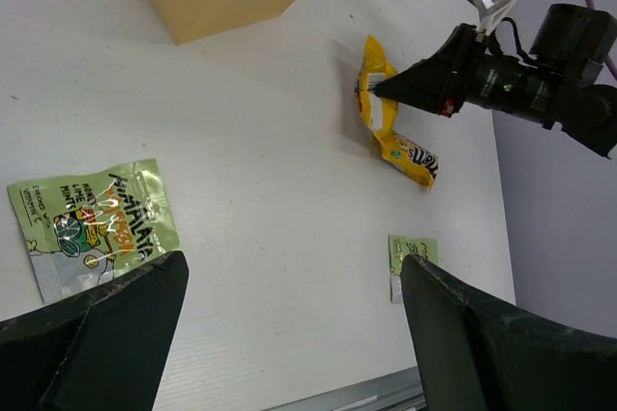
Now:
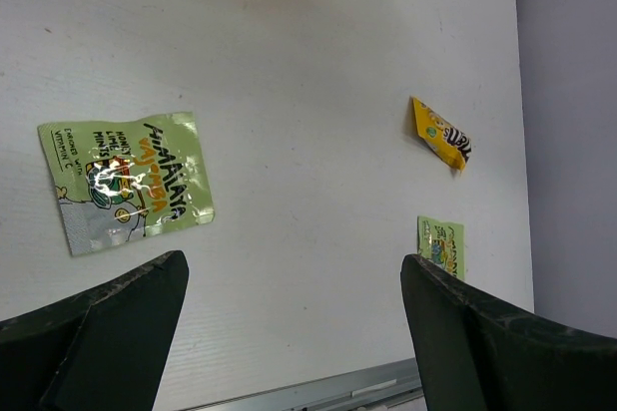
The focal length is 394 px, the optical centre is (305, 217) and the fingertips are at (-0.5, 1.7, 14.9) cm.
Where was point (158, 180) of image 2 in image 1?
[124, 225]
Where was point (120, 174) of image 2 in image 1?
[87, 223]
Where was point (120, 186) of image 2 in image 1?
[87, 234]
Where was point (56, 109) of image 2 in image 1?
[24, 168]
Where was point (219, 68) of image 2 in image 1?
[180, 114]
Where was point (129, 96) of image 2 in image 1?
[94, 150]
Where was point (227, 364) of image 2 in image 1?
[200, 393]
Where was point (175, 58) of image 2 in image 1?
[137, 110]
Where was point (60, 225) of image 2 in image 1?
[31, 276]
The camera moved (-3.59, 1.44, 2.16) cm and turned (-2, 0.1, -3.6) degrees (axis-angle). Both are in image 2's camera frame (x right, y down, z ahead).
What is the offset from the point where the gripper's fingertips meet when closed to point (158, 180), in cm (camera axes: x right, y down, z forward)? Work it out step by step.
In image 1: (124, 225)
Lens distortion: small
Without the rotation = (124, 225) rotated by (2, -0.1, 3.6) degrees = (123, 200)
Shift in x = 123 − 158 = -35 px
Pixels from centre = 123 − 305 = -182 px
Depth = (focal length × move right − pixels from centre × move ahead) ÷ shift = (394 × (-3.59) − (-182) × 2.16) ÷ (-35) = (-1414.46 − (-393.12)) ÷ (-35) = -1021.34 ÷ (-35) = 29.2 cm
Right of the camera ≈ -11.0 cm
Down from the camera ≈ -2.8 cm
From the fingertips = (right, down, depth) − fingertips = (-11.0, -2.8, 29.2) − (-0.5, 1.7, 14.9) = (-10.5, -4.5, 14.3) cm
If I closed now, would that point be between the fingertips? no
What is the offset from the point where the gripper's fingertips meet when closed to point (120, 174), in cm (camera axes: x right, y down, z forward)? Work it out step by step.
In image 1: (87, 223)
Lens distortion: small
Without the rotation = (87, 223) rotated by (2, -0.1, 3.6) degrees = (86, 196)
Shift in x = 86 − 120 = -34 px
Pixels from centre = 86 − 305 = -219 px
Depth = (focal length × move right − pixels from centre × move ahead) ÷ shift = (394 × (-3.59) − (-219) × 2.16) ÷ (-34) = (-1414.46 − (-473.04)) ÷ (-34) = -941.42 ÷ (-34) = 27.7 cm
Right of the camera ≈ -13.1 cm
Down from the camera ≈ -3.1 cm
From the fingertips = (right, down, depth) − fingertips = (-13.1, -3.1, 27.7) − (-0.5, 1.7, 14.9) = (-12.6, -4.8, 12.8) cm
If I closed now, would that point be between the fingertips? no
